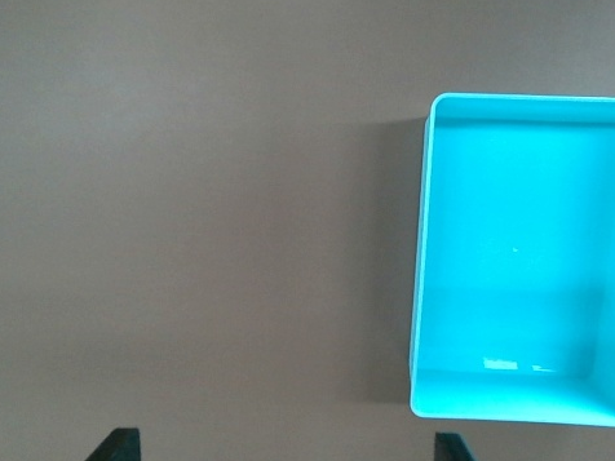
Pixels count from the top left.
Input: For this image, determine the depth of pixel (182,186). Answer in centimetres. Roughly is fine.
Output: 59 centimetres
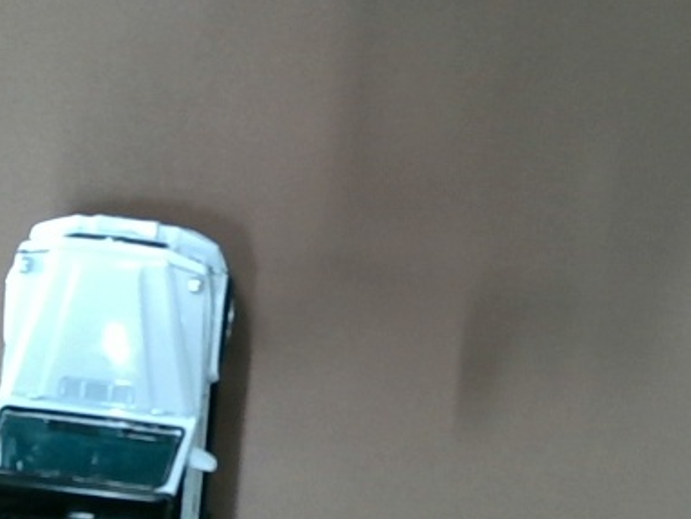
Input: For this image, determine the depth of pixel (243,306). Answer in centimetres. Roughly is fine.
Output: 18 centimetres
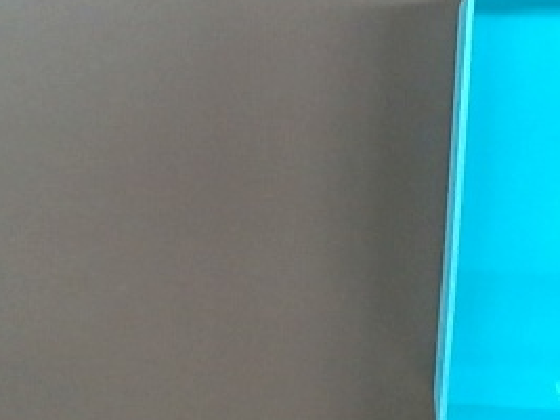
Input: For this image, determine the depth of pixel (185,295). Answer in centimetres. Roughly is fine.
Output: 61 centimetres
